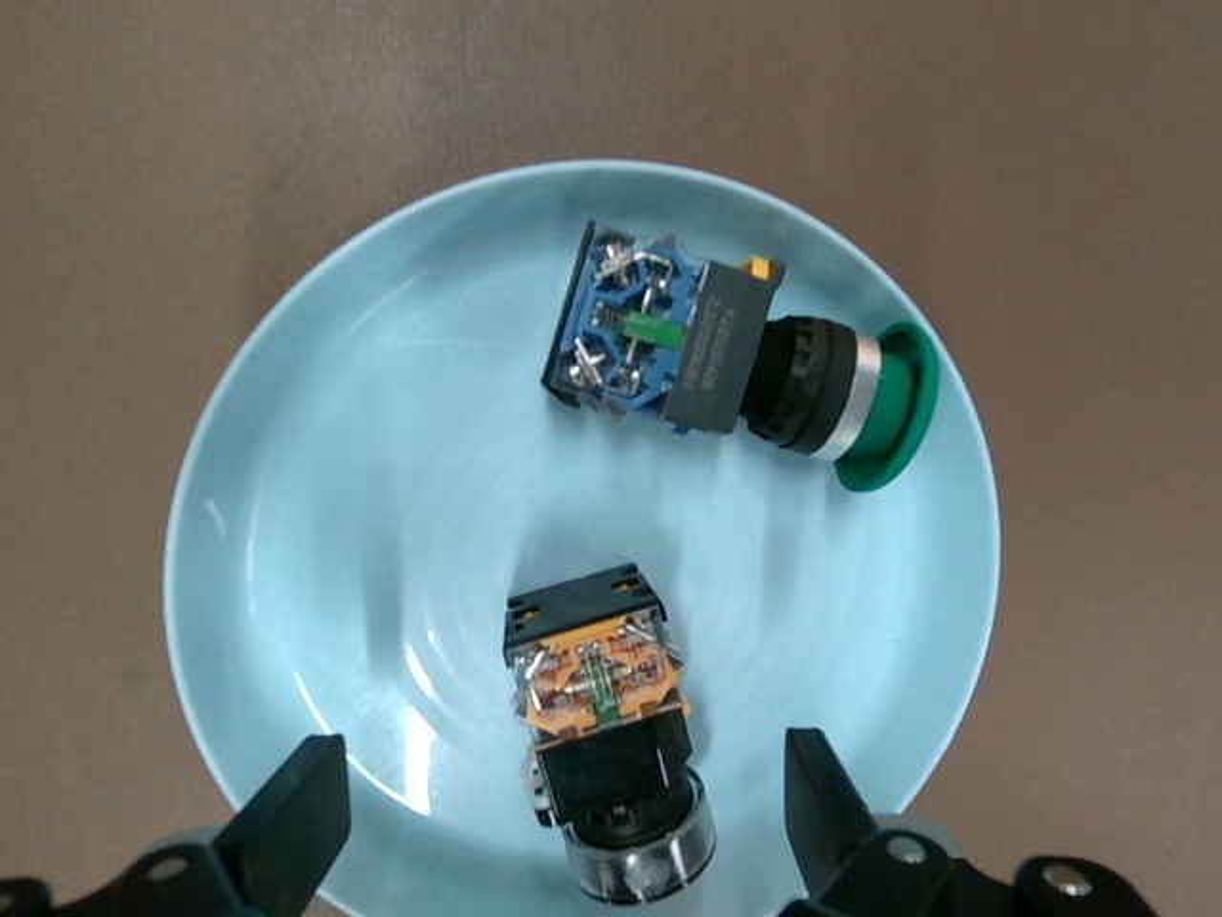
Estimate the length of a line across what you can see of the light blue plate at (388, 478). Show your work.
Real span ≈ 18.0 cm
Opposite edges: (168, 539), (997, 539)
Span in pixels = 997 − 168 = 829 px
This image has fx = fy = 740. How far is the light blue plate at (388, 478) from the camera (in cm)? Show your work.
Depth = focal length × real span ÷ span in pixels = 740 × 18.0 ÷ 829 = 16.1 cm
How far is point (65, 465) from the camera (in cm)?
15.9
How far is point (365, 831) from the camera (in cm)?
17.4
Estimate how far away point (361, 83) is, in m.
0.156
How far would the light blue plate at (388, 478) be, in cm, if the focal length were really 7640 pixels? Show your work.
Depth = focal length × real span ÷ span in pixels = 7640 × 18.0 ÷ 829 = 165.9 cm
